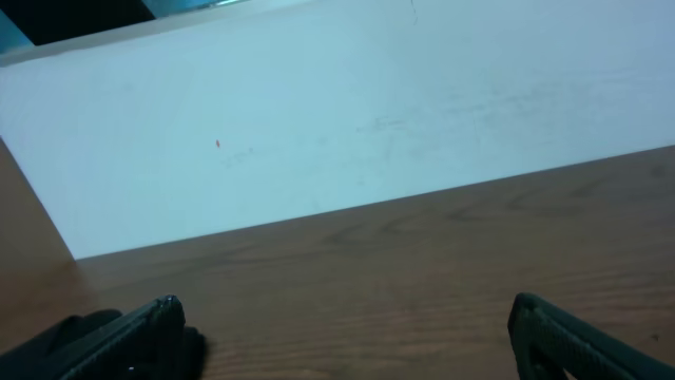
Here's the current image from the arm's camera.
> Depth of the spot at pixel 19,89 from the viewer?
Depth: 55.2 cm.
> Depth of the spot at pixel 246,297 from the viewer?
Depth: 45.6 cm.
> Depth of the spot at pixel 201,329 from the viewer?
Depth: 41.4 cm.
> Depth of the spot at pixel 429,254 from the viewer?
Depth: 46.5 cm.
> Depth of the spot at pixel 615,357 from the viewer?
Depth: 6.1 cm.
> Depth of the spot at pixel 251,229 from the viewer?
Depth: 63.7 cm.
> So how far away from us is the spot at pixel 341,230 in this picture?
Roughly 57.2 cm.
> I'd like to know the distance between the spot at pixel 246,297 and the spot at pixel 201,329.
Best guess: 6.6 cm.
